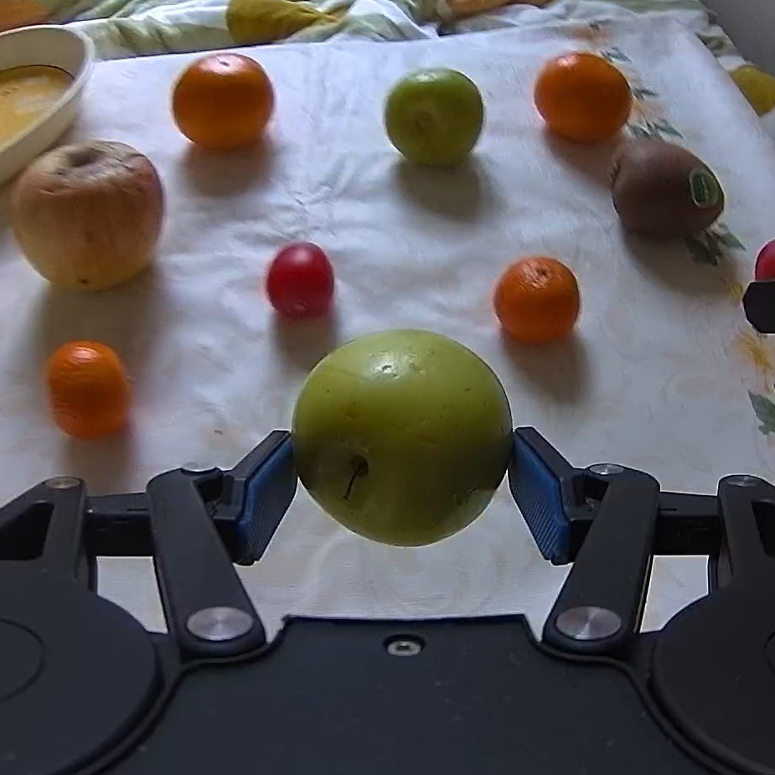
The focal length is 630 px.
quick check: the small red tomato @ <299, 281> or the green apple @ <401, 421> closer to cam?

The green apple is nearer the lens.

How far is the orange fruit @ <224, 92> from where the picture was taken?

I'd say 0.301 m.

What does the green apple @ <401, 421> measure across?

It's about 0.048 m across.

